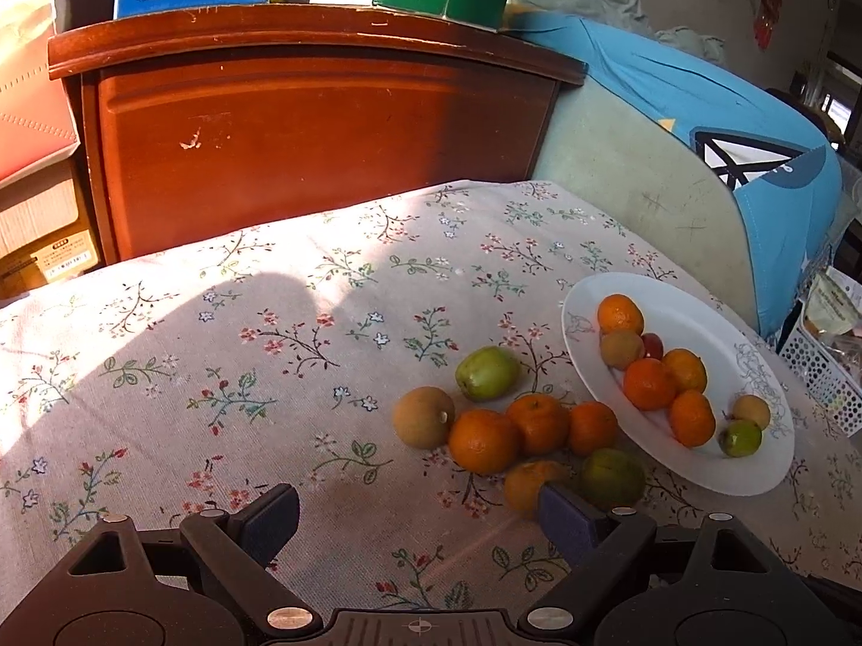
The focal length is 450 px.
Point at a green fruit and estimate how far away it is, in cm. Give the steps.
Location: (488, 372)
Opposite edges: (462, 390), (515, 355)
Size in the image = √((515 − 462)² + (390 − 355)²) = 64 px
Physical size ≈ 3.3 cm
Depth = focal length × physical size ÷ size in the image = 450 × 3.3 ÷ 64 = 23.2 cm
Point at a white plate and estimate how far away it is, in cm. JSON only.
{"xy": [676, 316], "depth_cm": 31.8}
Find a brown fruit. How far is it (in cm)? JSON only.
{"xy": [620, 348], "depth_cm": 24.8}
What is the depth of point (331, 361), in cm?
22.9
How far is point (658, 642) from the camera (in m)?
0.05
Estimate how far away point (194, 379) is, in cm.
20.2
